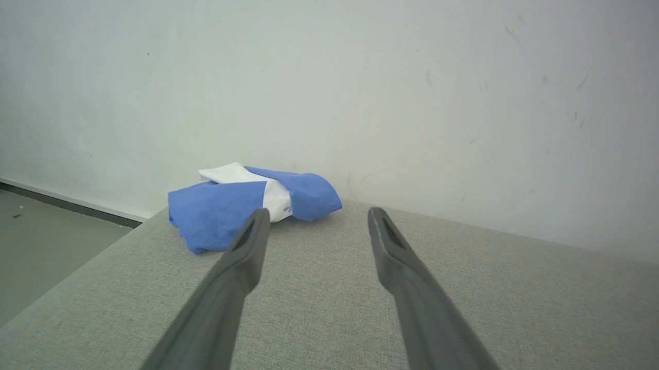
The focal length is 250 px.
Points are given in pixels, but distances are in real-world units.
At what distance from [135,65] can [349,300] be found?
747mm

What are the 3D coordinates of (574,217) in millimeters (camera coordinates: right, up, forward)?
(549, -86, 535)

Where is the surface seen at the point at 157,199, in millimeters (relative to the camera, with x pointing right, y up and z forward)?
(-562, -69, 828)

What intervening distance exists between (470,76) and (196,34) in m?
0.578

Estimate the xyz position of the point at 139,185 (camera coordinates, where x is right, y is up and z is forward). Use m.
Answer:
(-0.618, -0.023, 0.820)

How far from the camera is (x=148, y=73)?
0.623 metres

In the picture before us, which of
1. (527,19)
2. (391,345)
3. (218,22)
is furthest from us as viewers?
(218,22)

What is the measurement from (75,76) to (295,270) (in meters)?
0.871

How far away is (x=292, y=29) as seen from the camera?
0.501 metres

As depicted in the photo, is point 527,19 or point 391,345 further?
point 527,19

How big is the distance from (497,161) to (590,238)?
302 millimetres

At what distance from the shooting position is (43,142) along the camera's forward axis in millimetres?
842

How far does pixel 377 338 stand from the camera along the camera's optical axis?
0.230m

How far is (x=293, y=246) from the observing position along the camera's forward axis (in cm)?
33.6

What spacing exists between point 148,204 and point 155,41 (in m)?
0.537

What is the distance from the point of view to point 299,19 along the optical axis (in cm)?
49.0

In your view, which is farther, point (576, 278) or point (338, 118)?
point (338, 118)

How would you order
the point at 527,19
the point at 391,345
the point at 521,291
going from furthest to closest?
1. the point at 527,19
2. the point at 521,291
3. the point at 391,345

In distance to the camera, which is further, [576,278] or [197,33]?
[197,33]

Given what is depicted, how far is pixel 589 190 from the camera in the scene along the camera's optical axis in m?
0.504

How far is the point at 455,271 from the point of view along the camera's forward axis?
31.4cm

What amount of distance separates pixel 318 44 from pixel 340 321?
48.5 cm

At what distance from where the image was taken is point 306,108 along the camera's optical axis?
56.9 cm
